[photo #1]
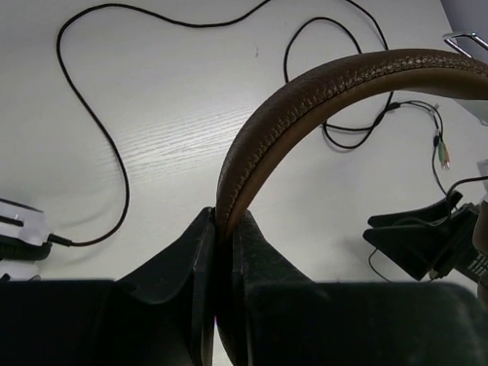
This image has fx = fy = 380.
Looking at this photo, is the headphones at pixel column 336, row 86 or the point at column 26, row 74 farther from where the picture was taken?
the point at column 26, row 74
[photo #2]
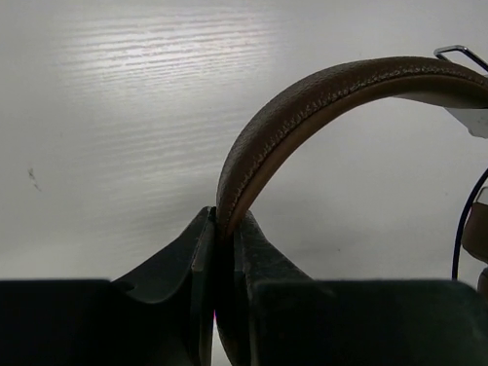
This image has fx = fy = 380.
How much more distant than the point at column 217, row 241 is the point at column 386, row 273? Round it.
approx. 19 centimetres
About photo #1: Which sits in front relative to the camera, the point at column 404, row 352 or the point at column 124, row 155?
the point at column 404, row 352
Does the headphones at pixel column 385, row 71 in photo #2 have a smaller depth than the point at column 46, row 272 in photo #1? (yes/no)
yes
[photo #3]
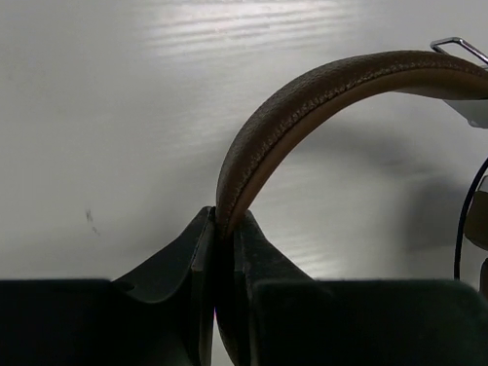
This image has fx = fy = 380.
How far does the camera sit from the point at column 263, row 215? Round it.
approx. 20 centimetres
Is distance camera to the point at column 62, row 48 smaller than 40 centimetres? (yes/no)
yes
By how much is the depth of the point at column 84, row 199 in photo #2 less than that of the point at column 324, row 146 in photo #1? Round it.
39 centimetres
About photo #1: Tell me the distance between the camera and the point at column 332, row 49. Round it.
approx. 64 centimetres
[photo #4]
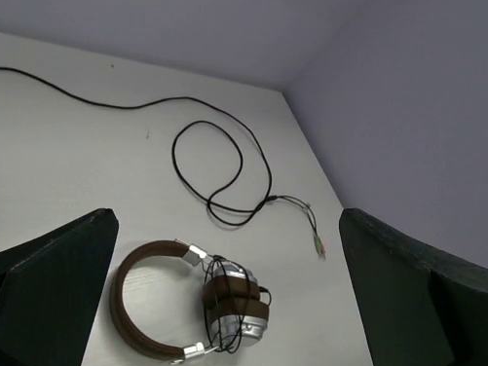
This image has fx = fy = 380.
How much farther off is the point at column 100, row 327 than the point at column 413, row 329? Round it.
approx. 35 centimetres
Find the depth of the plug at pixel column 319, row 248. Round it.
approx. 75 centimetres
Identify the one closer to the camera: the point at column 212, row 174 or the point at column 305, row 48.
the point at column 212, row 174
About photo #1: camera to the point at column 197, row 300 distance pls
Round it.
approx. 8 centimetres
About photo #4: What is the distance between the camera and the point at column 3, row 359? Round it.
approx. 8 centimetres
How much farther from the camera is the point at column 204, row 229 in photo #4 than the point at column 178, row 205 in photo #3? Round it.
42 centimetres
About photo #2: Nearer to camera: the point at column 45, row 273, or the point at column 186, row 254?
the point at column 186, row 254
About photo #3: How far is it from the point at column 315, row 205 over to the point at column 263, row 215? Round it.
approx. 3 centimetres
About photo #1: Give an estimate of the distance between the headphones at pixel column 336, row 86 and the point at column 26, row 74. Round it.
approx. 48 centimetres
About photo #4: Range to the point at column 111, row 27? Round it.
approx. 66 centimetres
